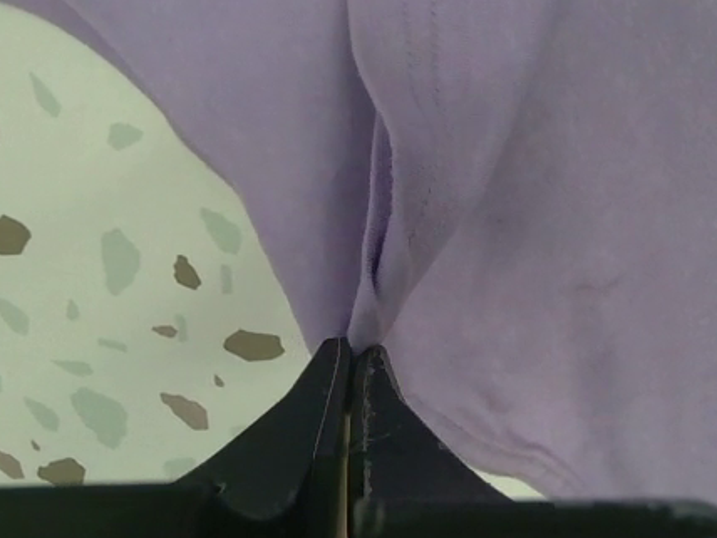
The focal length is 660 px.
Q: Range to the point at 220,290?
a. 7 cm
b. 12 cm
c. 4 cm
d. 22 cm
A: d
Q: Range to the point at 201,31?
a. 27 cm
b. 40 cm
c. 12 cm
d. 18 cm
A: d
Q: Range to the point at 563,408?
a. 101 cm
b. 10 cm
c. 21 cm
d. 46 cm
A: c
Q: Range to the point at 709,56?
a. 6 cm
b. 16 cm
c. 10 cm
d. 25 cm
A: b
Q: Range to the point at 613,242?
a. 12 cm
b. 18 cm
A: b
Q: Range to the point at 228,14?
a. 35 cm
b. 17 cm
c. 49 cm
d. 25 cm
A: b
